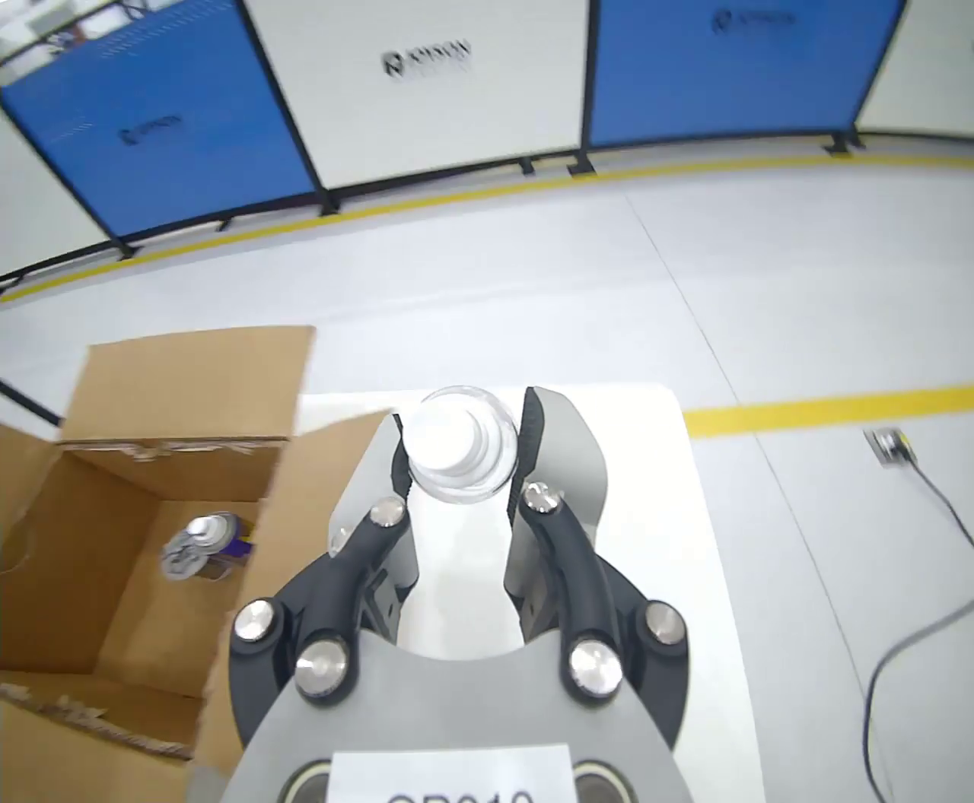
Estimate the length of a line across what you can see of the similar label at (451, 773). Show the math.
Real size ~ 3.5 cm
Edge pixels: (330, 773), (572, 773)
Size in the image = 572 - 330 = 242 px
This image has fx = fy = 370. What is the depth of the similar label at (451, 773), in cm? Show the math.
Depth = focal length * real size / size in the image = 370 * 3.5 / 242 = 5.4 cm
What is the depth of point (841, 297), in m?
1.30
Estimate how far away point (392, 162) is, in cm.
200.5
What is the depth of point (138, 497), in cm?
46.4
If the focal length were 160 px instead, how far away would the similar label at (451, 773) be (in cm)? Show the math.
Depth = focal length * real size / size in the image = 160 * 3.5 / 242 = 2.3 cm
